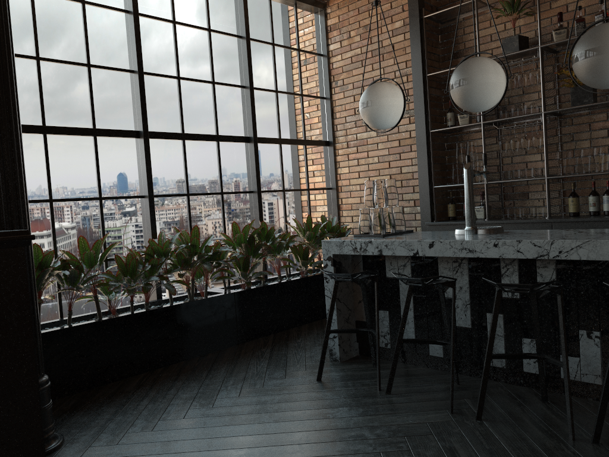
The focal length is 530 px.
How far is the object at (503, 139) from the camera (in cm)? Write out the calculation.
Edge pixels: (502, 127), (505, 153)
Physical size ≈ 24.8 cm
Size in pixels = √((505 - 502)² + (153 - 127)²) = 26 px
Distance = focal length · physical size / size in pixels = 530 · 24.8 / 26 = 505.5 cm
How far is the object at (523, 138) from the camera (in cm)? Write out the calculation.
Edge pixels: (524, 126), (524, 153)
Physical size ≈ 26.0 cm
Size in pixels = 153 - 126 = 27 px
Distance = focal length · physical size / size in pixels = 530 · 26.0 / 27 = 510.4 cm
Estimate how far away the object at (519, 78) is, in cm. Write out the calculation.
Edge pixels: (518, 64), (520, 88)
Physical size ≈ 22.1 cm
Size in pixels = √((520 - 518)² + (88 - 64)²) = 24 px
Distance = focal length · physical size / size in pixels = 530 · 22.1 / 24 = 488.0 cm
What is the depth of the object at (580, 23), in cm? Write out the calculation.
Edge pixels: (579, 5), (579, 35)
Physical size ≈ 26.1 cm
Size in pixels = 35 - 5 = 30 px
Distance = focal length · physical size / size in pixels = 530 · 26.1 / 30 = 461.1 cm
